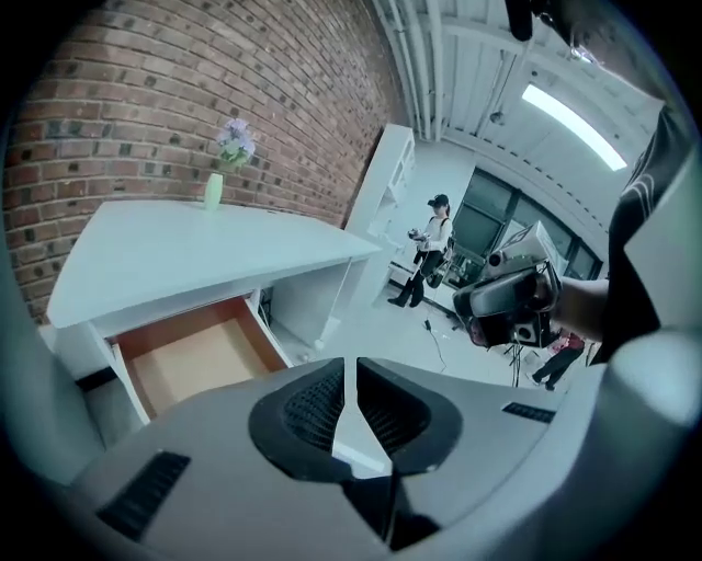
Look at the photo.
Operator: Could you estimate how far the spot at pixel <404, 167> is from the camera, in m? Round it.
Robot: about 1.66 metres
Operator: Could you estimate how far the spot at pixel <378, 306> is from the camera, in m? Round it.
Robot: about 2.08 metres
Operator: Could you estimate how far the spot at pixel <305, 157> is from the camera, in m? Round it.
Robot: about 0.91 metres
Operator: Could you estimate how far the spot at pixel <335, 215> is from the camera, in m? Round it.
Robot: about 1.60 metres
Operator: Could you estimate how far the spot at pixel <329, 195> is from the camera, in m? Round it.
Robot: about 1.36 metres
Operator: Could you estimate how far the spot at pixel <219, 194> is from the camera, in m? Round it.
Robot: about 0.45 metres
